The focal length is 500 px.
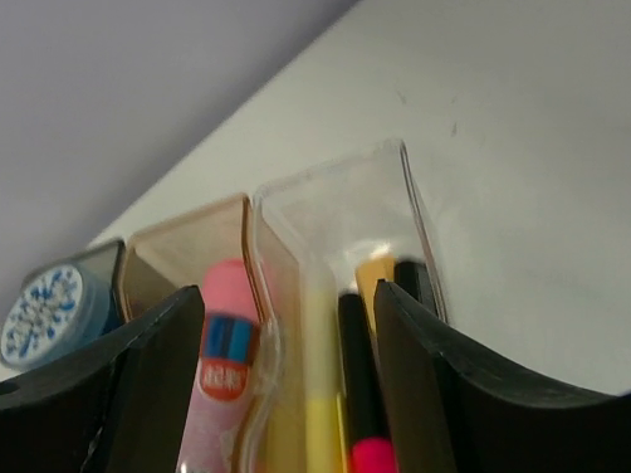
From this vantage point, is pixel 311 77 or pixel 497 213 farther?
pixel 311 77

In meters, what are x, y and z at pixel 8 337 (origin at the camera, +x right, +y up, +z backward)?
(-0.165, -0.054, -0.262)

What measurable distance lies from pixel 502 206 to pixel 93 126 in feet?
1.01

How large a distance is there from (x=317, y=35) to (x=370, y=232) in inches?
9.65

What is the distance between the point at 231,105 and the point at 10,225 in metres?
0.21

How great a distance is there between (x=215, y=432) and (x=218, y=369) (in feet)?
0.09

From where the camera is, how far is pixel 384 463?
0.621 ft

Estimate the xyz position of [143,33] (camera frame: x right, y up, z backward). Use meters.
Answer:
(-0.130, 0.153, -0.368)

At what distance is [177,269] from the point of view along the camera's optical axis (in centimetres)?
29.2

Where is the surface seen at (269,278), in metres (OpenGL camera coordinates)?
(-0.022, -0.020, -0.235)

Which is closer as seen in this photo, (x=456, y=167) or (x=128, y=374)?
(x=128, y=374)

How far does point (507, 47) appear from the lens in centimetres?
32.0

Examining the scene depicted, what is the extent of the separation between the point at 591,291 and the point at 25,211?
1.301 ft

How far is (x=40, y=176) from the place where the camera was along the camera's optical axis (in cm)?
38.4

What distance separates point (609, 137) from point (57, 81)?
1.178 feet

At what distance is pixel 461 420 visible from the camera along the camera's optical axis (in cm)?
6.8

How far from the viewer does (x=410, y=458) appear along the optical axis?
102 millimetres

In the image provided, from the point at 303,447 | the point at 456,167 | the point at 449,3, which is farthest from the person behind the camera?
the point at 449,3

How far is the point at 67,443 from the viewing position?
6.5 cm

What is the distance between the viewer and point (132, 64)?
0.38m

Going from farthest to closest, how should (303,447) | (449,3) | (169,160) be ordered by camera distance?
1. (169,160)
2. (449,3)
3. (303,447)

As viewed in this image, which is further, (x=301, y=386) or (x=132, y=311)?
(x=132, y=311)

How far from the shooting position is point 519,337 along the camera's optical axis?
0.720 ft
